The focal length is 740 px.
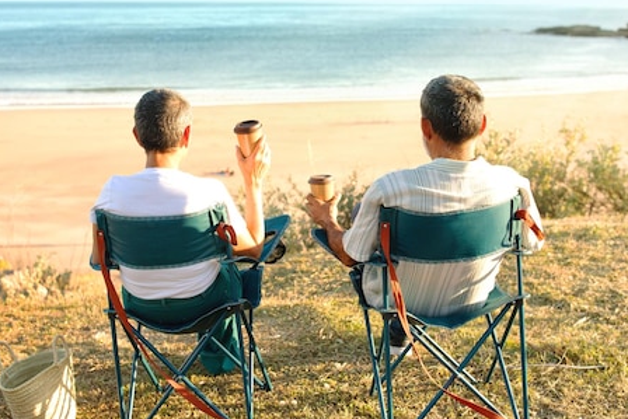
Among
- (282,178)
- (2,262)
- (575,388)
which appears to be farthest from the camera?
(282,178)

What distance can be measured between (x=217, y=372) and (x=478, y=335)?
1.59 metres

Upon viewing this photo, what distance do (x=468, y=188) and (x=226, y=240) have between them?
1016mm

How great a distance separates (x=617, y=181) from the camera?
8.23 meters

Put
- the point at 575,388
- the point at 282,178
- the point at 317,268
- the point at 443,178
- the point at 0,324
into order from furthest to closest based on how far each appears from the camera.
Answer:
the point at 282,178 > the point at 317,268 > the point at 0,324 > the point at 575,388 > the point at 443,178

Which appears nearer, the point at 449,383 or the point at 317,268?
the point at 449,383

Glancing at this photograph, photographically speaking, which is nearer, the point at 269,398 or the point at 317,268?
the point at 269,398

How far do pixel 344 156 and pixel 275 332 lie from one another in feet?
29.0

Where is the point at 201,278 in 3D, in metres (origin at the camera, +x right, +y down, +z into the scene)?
(-0.50, 0.30, 3.29)

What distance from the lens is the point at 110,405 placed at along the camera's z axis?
3.85 m

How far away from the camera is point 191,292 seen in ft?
10.8

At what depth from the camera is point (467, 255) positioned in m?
3.05

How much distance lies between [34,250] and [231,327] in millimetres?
5358

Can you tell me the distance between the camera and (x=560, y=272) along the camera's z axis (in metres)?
5.60

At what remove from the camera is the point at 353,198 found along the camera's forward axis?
7845 mm

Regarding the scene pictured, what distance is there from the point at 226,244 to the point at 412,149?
35.7 ft

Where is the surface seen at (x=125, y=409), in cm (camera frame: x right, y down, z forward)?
(-89, 94, 352)

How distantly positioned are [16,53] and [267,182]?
42683mm

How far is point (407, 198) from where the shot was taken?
9.67 feet

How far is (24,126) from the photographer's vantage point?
1742 centimetres

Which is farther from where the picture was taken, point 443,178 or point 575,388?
point 575,388

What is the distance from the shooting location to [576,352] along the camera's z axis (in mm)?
4167

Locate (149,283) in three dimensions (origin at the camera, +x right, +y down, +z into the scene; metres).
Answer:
(-0.73, 0.33, 3.28)
